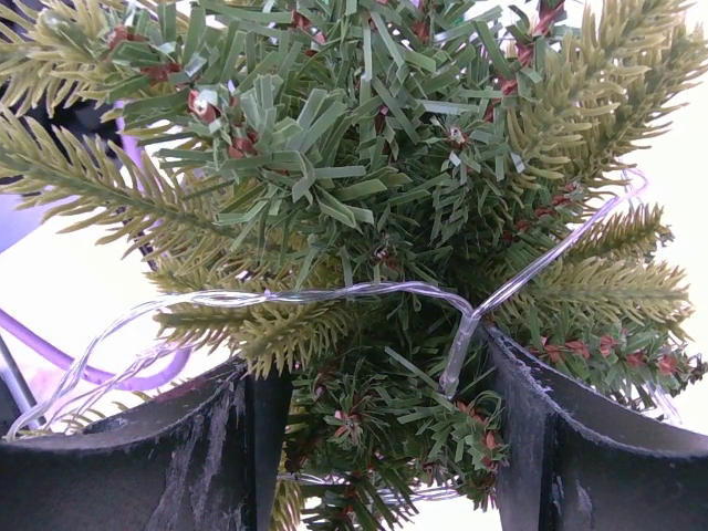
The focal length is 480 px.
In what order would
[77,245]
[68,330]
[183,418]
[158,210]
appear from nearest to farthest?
[183,418]
[158,210]
[68,330]
[77,245]

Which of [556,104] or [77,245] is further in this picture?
[77,245]

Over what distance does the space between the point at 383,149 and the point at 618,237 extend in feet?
0.246

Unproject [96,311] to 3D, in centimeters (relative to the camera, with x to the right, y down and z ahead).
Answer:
(-28.9, 5.2, 56.5)

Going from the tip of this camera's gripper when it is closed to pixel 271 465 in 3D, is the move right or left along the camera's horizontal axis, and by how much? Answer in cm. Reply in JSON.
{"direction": "left", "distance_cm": 3.0}

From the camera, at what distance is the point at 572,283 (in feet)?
0.412

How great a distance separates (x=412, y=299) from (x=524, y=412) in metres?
0.047

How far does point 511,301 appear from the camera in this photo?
128 millimetres

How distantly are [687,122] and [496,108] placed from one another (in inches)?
23.02

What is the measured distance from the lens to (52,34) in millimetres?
109

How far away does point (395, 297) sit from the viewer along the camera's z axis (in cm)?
12.8

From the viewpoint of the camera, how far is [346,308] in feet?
0.409

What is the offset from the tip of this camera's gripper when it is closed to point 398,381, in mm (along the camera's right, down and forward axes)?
(2, 9, -23)

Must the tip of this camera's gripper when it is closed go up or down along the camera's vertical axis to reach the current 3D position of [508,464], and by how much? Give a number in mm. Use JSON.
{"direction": "down", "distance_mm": 24}

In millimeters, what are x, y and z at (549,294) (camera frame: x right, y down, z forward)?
(53, 8, 126)

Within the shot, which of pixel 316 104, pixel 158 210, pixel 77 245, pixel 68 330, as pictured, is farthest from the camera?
pixel 77 245

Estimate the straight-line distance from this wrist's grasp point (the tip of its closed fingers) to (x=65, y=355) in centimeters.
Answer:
50.9

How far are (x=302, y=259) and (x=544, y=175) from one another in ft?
0.203

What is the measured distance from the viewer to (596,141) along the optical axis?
11.5 cm

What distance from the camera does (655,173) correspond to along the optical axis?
0.507 metres

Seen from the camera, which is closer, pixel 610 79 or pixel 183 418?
pixel 183 418

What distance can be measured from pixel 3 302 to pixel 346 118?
65.0 centimetres

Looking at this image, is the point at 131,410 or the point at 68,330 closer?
the point at 131,410

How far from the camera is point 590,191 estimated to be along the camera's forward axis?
122mm

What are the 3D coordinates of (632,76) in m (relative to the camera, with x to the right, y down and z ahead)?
(0.063, -0.042, 0.102)

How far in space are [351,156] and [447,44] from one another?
0.106 feet

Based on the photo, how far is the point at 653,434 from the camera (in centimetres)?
6.5
